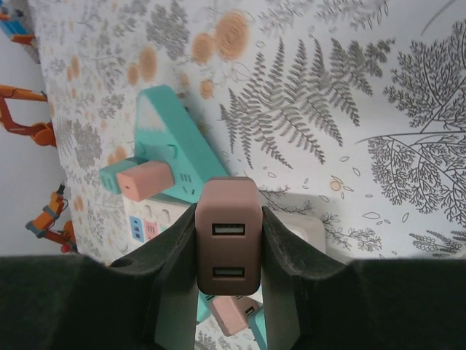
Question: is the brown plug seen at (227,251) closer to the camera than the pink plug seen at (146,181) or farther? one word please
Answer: closer

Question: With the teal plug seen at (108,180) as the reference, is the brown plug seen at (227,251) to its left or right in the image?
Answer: right

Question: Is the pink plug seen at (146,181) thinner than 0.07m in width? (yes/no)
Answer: yes

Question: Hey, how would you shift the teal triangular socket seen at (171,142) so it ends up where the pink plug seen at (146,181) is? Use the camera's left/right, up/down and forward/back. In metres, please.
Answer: left: 0.024m, down: 0.038m and forward: 0.001m

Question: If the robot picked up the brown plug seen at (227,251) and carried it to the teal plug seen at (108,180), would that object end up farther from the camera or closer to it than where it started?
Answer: farther

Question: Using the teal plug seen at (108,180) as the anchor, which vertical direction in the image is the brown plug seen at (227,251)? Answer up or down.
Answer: down

